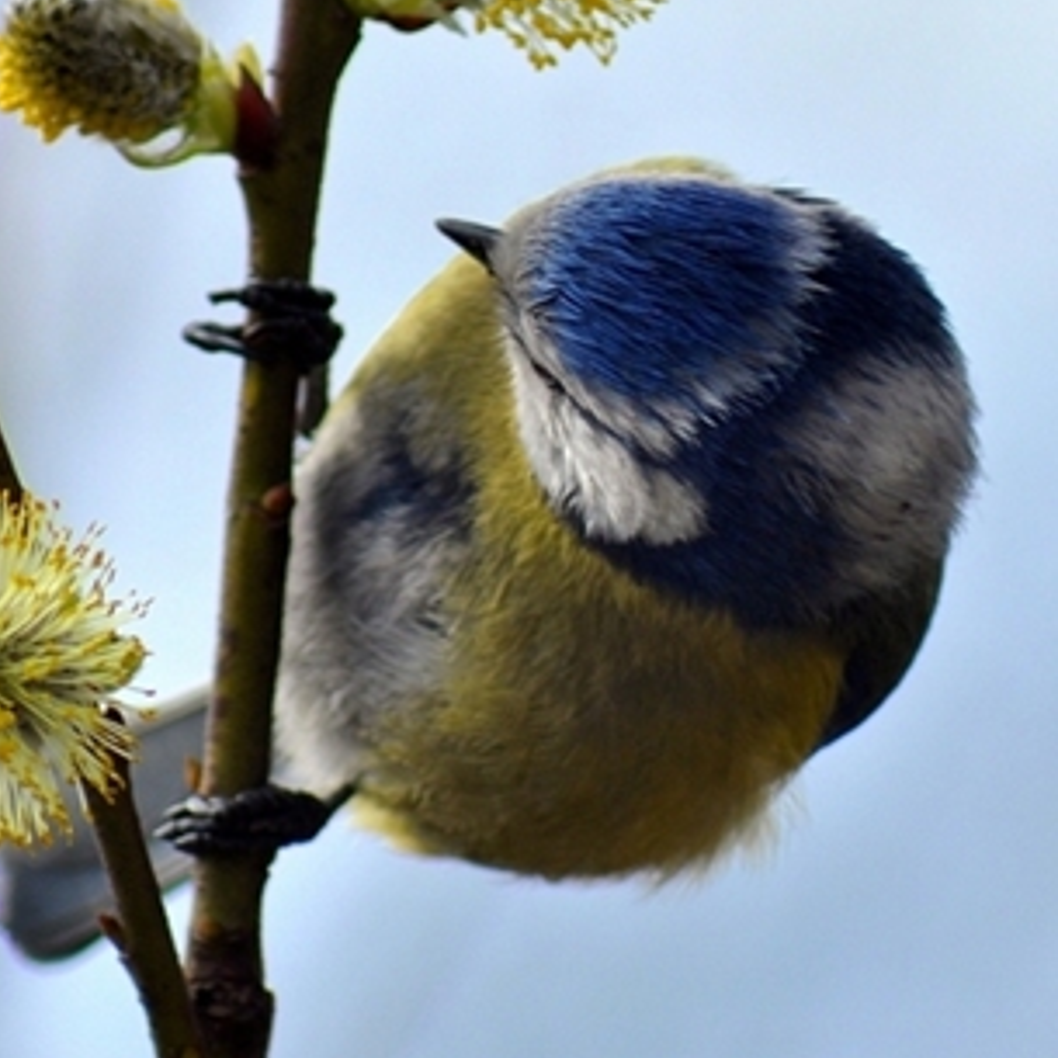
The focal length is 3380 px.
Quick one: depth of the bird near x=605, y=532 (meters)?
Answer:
0.262
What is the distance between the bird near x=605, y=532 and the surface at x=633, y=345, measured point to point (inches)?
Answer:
0.8
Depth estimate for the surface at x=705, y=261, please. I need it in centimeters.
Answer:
25.2
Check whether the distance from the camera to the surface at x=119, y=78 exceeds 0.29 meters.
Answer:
No
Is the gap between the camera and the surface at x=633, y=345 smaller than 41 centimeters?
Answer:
Yes
